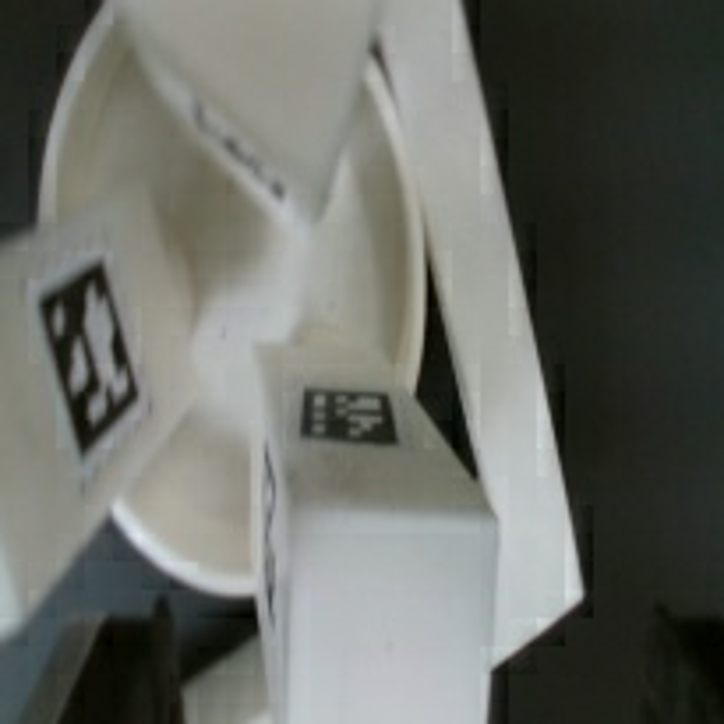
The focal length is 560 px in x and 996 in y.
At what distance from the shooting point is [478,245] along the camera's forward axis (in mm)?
149

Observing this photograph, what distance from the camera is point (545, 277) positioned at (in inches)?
7.15

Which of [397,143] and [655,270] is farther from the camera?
[655,270]

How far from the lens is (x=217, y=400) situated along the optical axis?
0.576 feet

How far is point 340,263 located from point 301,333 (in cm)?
1.7

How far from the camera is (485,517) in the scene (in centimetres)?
9.5

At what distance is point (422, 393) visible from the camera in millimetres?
186

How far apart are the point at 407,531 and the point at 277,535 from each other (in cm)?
2.9

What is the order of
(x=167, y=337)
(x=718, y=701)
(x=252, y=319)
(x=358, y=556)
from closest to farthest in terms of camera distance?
(x=718, y=701) < (x=358, y=556) < (x=167, y=337) < (x=252, y=319)

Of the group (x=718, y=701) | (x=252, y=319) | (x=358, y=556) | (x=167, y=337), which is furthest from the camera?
(x=252, y=319)

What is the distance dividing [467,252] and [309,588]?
0.077 meters

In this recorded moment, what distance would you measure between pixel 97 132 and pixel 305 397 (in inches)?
3.23

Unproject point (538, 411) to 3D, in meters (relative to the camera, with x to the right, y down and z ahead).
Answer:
(0.050, 0.008, 0.157)

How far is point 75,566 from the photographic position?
0.629 ft

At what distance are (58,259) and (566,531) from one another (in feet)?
0.449

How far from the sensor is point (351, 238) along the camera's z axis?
170 millimetres

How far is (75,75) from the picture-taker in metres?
0.144

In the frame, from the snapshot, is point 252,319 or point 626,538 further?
point 626,538

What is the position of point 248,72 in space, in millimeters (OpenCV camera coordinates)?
(-17, -24, 83)

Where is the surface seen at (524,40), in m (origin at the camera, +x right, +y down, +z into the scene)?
(0.050, -0.055, 0.170)

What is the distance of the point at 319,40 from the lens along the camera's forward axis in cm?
8.3

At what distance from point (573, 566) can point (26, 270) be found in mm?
146
